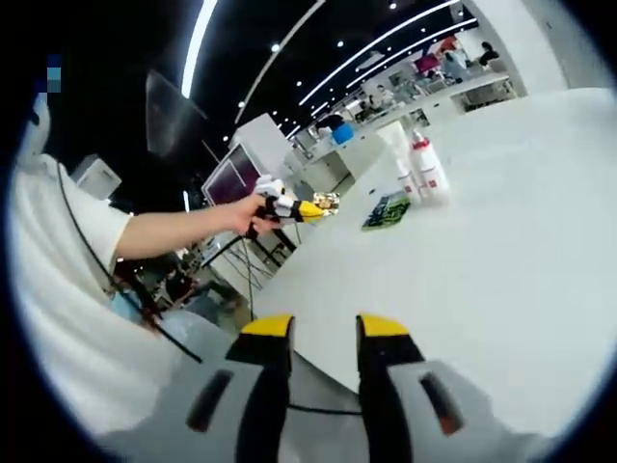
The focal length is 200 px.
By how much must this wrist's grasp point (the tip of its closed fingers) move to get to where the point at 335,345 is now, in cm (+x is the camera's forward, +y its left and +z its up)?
(13.3, -1.1, -11.9)

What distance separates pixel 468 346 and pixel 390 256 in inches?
8.76

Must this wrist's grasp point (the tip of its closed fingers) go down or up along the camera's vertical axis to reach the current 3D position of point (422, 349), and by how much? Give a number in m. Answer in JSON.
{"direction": "down", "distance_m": 0.083}

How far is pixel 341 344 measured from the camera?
256mm

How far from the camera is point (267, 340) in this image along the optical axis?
8.1cm

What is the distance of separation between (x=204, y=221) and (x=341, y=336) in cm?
37.4

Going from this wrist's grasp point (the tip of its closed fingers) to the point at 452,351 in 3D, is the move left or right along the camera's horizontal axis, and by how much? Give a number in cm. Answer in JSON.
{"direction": "right", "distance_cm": 12.8}

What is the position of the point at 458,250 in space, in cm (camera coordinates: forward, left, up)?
(25.3, -20.6, -3.5)

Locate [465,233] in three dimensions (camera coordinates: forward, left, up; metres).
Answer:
(0.265, -0.230, -0.011)

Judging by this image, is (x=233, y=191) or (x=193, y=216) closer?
(x=193, y=216)

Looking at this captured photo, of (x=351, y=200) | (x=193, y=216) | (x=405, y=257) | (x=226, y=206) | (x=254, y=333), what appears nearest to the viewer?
(x=254, y=333)

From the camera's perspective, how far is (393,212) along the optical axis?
0.457 meters

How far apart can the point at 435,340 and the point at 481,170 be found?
39.2 cm

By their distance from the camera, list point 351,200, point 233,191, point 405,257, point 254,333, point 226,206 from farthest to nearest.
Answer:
point 233,191 > point 351,200 > point 226,206 > point 405,257 > point 254,333

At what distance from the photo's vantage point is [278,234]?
0.965 meters

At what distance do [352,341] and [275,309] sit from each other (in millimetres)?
248

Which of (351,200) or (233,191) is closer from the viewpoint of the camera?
(351,200)

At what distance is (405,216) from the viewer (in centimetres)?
42.0

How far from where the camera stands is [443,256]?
266 millimetres

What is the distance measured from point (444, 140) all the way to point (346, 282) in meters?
0.653

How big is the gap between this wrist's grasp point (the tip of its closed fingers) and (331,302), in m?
0.236

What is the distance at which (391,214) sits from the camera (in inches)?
18.04

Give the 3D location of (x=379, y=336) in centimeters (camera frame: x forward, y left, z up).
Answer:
(8.4, -2.8, -5.2)

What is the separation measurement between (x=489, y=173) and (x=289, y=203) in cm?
46.2

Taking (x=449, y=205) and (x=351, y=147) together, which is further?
(x=351, y=147)

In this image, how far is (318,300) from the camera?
37.6 cm

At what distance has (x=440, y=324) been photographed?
189mm
